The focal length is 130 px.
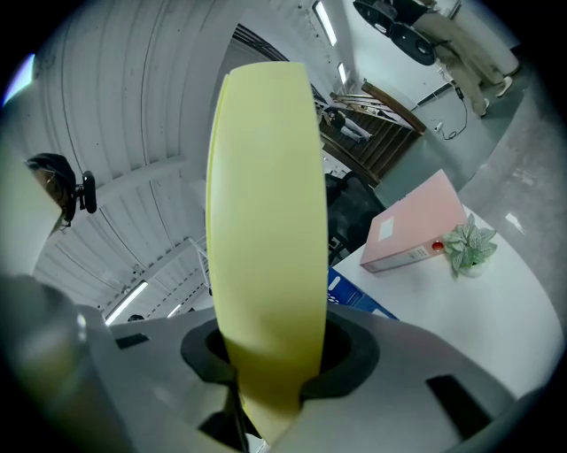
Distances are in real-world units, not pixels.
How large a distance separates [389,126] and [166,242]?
4915mm

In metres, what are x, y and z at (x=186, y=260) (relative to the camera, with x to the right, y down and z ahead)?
(-2.569, 0.836, 3.050)

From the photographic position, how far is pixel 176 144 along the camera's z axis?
1.228 metres

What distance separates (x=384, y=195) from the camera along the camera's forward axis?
185.4 cm

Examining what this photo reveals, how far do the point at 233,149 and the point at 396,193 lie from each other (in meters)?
2.353

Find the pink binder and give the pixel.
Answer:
(417, 231)

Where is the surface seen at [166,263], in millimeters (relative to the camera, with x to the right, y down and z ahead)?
(-2378, 693, 2158)

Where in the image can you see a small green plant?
[469, 246]

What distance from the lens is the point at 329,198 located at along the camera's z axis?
3.028 ft

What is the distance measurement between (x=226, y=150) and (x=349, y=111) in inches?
183.29

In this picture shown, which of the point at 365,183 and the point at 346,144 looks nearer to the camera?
the point at 365,183

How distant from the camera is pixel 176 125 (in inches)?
41.50

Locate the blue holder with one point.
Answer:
[353, 298]

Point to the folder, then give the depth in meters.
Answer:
(265, 204), 0.054 meters

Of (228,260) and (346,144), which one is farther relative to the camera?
(346,144)

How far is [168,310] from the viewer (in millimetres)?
3219

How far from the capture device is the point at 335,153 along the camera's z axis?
216.2 centimetres

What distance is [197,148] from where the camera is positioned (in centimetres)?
131.9

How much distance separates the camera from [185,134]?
118.2 centimetres

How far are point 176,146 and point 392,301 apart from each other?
2.233m

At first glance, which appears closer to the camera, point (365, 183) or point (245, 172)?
point (245, 172)
